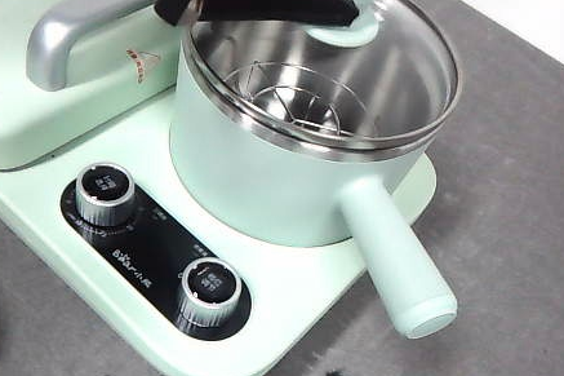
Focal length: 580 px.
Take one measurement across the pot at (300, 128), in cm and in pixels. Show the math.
Physical size: about 14.5 cm
Opposite edges: (171, 157), (414, 161)
Size in the image = sqrt((414 - 171)^2 + (161 - 157)^2) = 243 px
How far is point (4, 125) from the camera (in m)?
0.328
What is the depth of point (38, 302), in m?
0.366
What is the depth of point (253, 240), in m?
0.355
